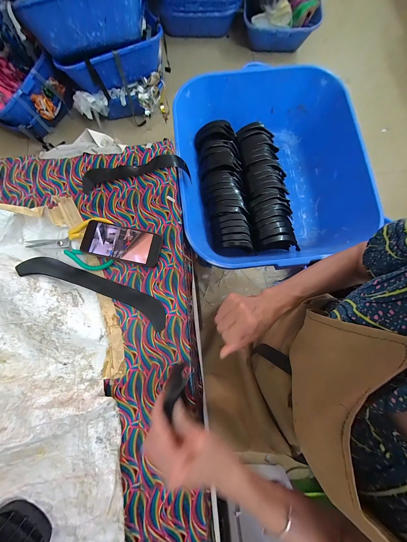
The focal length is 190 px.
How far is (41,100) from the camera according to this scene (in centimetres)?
116.6

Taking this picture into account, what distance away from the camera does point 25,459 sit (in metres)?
0.348

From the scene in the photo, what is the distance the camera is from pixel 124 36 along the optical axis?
40.70 inches

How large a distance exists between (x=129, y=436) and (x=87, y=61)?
1.717 metres

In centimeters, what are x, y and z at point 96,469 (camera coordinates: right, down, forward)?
(-19.5, 36.2, 35.1)

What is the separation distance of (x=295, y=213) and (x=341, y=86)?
0.394 metres

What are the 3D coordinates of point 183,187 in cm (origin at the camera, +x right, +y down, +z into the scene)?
(-5.4, -22.8, 52.5)

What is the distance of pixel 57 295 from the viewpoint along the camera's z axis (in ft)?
1.253

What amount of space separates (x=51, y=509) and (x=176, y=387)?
0.367m

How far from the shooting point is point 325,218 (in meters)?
0.665

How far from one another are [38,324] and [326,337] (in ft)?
1.587

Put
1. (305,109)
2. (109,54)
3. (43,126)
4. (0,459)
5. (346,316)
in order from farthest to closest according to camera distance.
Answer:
(43,126) → (109,54) → (305,109) → (0,459) → (346,316)

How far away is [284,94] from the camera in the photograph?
659 millimetres

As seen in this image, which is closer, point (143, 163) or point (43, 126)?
point (143, 163)

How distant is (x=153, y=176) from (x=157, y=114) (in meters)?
1.187

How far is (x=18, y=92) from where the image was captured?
3.698ft

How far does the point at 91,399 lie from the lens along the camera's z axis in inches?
13.96

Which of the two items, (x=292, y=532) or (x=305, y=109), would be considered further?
(x=305, y=109)

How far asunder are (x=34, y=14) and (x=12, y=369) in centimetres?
155.8

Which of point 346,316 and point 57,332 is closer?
point 346,316

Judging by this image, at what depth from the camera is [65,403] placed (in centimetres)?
34.2

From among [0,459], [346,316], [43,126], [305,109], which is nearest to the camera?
[346,316]

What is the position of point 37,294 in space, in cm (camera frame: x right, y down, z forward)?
(-31.5, 4.5, 36.4)
